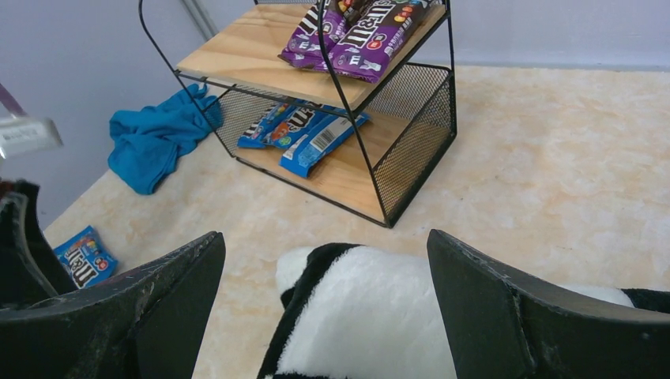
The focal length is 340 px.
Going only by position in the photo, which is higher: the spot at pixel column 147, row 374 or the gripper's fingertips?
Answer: the gripper's fingertips
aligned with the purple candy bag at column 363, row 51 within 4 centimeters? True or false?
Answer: true
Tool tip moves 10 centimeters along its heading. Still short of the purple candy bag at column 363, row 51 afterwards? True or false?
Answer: true
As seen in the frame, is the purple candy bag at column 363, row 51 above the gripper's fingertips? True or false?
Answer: true
